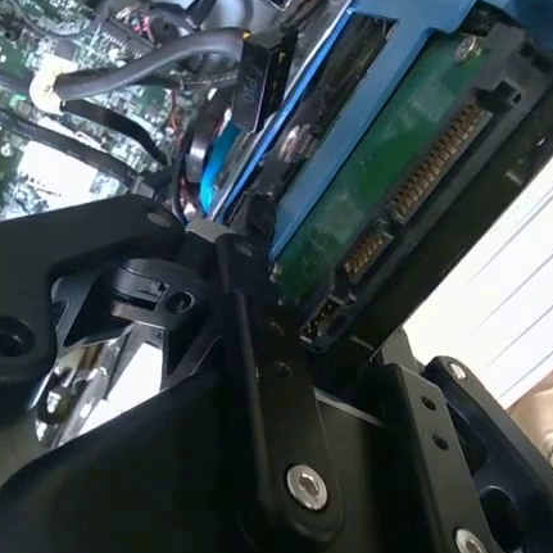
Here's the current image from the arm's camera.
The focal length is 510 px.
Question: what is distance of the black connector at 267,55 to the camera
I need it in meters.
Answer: I'd say 0.112m.

